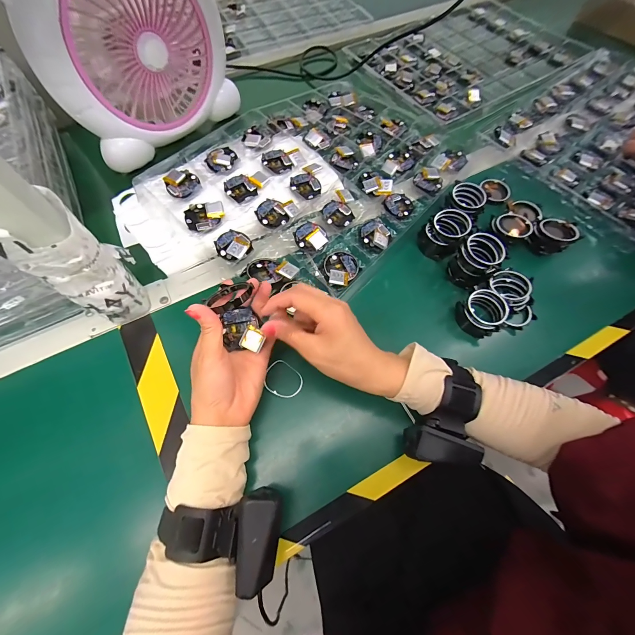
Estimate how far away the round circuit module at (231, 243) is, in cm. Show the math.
Edge pixels: (214, 246), (252, 246)
True size ≈ 4.8 cm
Size in pixels = 252 - 214 = 38 px
Focal length ≈ 300 px
Distance = focal length × true size / size in pixels = 300 × 4.8 / 38 = 37.9 cm
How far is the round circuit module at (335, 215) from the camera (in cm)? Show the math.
Edge pixels: (327, 203), (347, 226)
True size ≈ 4.2 cm
Size in pixels = √((347 - 327)² + (226 - 203)²) = 30 px
Distance = focal length × true size / size in pixels = 300 × 4.2 / 30 = 42.0 cm
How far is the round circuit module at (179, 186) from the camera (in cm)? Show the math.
Edge pixels: (164, 184), (200, 184)
True size ≈ 4.8 cm
Size in pixels = 200 - 164 = 36 px
Distance = focal length × true size / size in pixels = 300 × 4.8 / 36 = 40.0 cm
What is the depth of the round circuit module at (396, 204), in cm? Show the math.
Edge pixels: (383, 206), (414, 206)
True size ≈ 4.4 cm
Size in pixels = 414 - 383 = 31 px
Distance = focal length × true size / size in pixels = 300 × 4.4 / 31 = 42.6 cm
